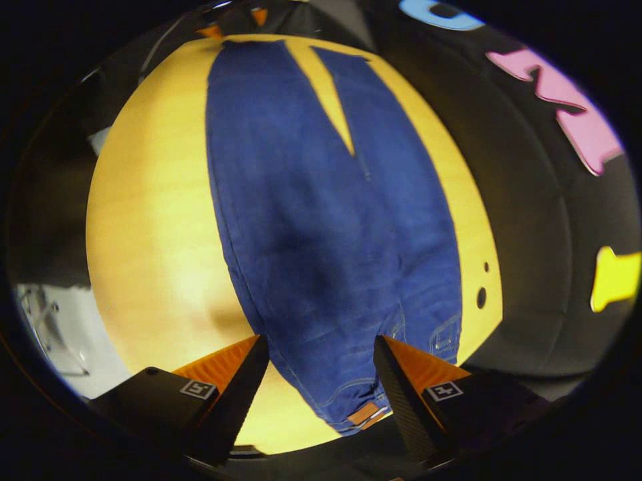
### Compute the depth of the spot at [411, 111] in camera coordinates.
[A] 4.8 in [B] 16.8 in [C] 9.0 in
[B]

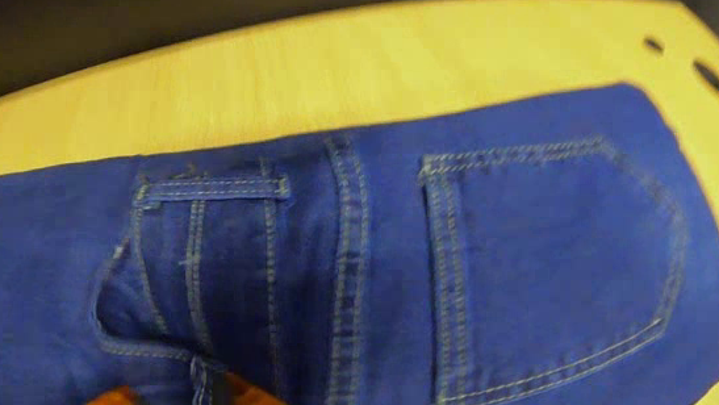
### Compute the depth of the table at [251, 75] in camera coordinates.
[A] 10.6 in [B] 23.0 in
[A]

